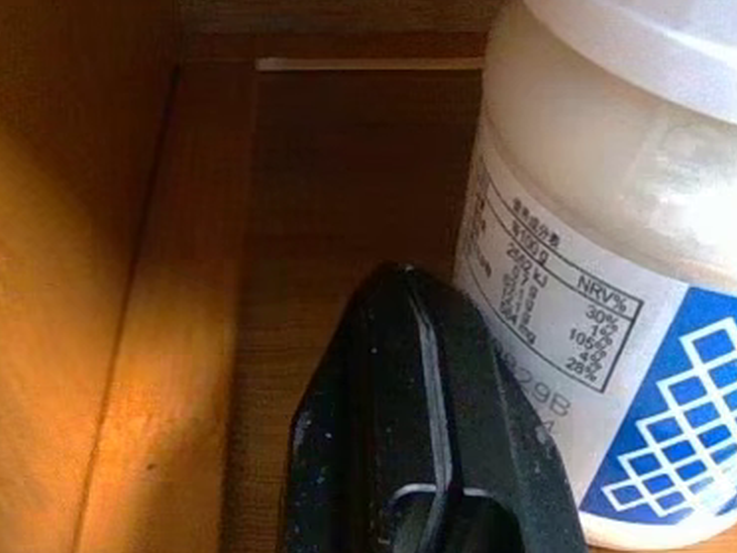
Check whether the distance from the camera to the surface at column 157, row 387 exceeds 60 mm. yep
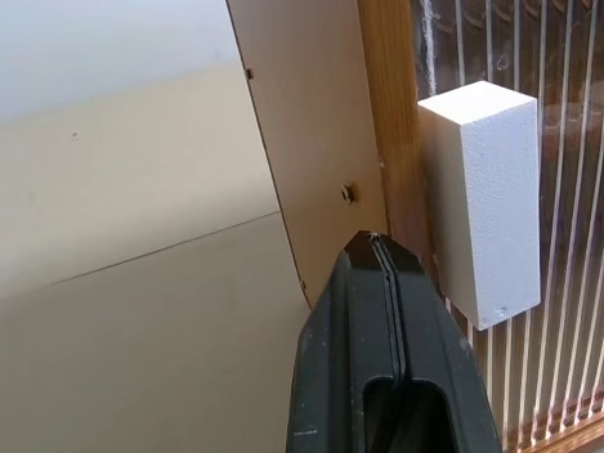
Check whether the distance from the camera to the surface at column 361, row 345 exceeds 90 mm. nope
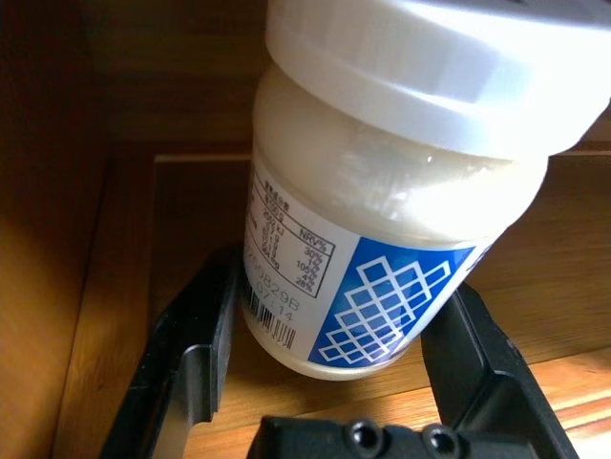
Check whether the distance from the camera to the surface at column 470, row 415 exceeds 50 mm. yep
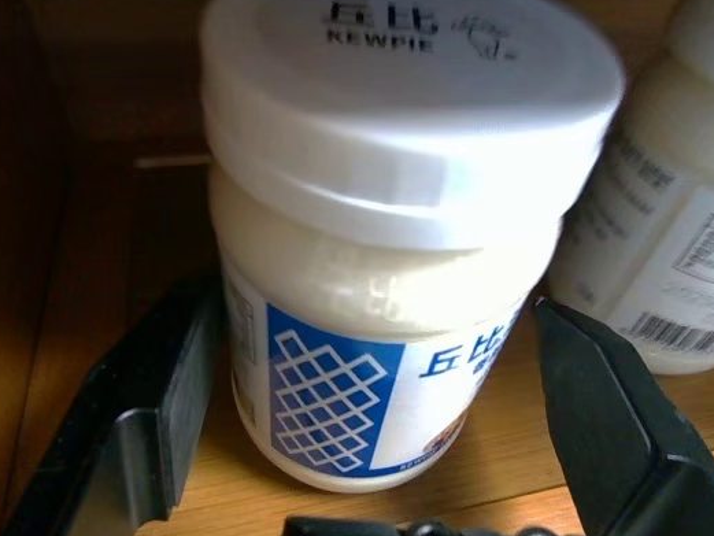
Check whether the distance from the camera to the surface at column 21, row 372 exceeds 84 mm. yep
